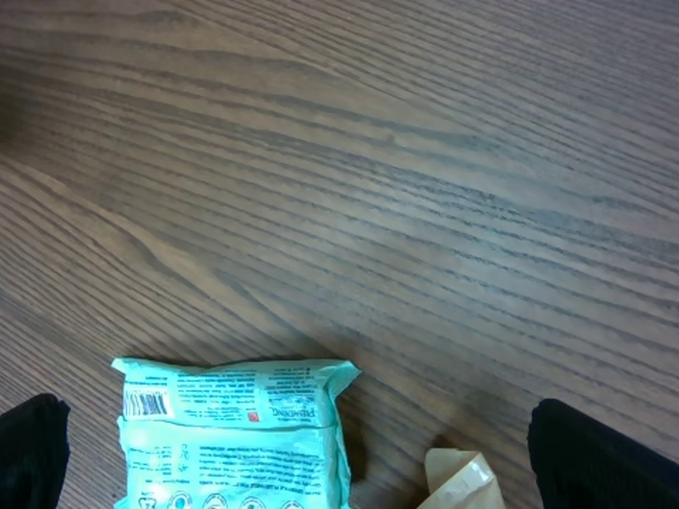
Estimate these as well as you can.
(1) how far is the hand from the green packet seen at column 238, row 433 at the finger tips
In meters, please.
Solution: About 0.130 meters.
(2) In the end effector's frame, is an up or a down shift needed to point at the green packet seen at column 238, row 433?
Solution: Down.
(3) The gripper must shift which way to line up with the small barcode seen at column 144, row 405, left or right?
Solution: Left.
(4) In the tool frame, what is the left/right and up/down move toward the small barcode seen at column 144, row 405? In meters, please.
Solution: 0.083 meters to the left, 0.092 meters down.
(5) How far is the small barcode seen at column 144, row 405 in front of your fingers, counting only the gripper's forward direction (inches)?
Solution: About 4.0 inches.
